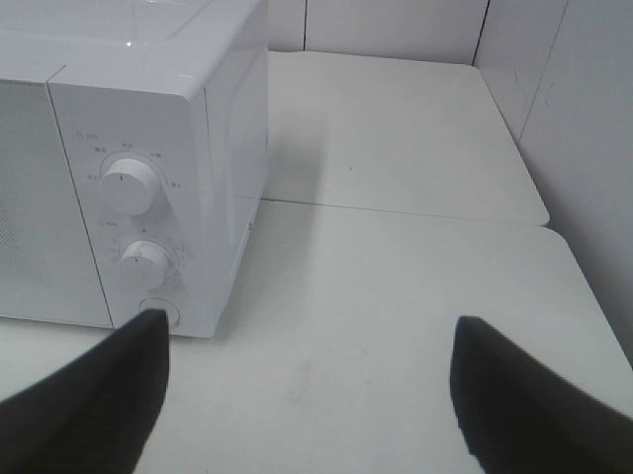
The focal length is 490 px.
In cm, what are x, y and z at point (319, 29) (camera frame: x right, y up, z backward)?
(0.7, 40.1, -104.7)

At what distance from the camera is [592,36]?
2.059ft

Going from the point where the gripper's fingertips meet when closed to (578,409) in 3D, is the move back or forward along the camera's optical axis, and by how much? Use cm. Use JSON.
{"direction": "back", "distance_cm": 3.7}

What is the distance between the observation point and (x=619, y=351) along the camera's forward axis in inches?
18.63

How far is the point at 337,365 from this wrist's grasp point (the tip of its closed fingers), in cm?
33.9

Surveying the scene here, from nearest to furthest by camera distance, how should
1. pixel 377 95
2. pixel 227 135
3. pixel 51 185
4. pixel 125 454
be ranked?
pixel 125 454 → pixel 51 185 → pixel 227 135 → pixel 377 95

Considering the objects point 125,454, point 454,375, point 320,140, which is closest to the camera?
point 125,454

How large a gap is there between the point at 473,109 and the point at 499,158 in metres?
0.169

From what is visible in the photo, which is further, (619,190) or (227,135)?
(619,190)

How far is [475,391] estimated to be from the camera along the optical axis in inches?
4.39

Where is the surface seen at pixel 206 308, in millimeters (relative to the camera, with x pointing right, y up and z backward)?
(-95, -77, -425)

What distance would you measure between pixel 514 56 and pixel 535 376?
874 millimetres

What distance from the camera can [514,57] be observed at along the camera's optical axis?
0.855 meters

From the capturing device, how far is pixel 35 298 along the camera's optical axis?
0.437 metres

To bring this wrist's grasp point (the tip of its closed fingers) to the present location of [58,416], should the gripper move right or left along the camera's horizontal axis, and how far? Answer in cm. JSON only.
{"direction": "left", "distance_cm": 3.5}

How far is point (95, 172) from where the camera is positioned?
35.0 centimetres

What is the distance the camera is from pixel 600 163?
23.52 inches

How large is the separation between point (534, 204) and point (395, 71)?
46.8 cm

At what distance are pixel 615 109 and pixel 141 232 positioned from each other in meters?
0.529

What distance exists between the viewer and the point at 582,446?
0.076 m

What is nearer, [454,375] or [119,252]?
[454,375]

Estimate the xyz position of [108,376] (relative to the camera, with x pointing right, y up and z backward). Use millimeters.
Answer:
(-34, -26, -81)

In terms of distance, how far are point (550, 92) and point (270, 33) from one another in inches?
23.28

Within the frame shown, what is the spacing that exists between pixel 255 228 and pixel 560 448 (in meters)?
0.525

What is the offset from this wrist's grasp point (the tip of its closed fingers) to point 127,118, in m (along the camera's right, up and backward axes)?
(-0.123, 0.097, -0.202)

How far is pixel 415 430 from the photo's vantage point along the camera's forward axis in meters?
0.398
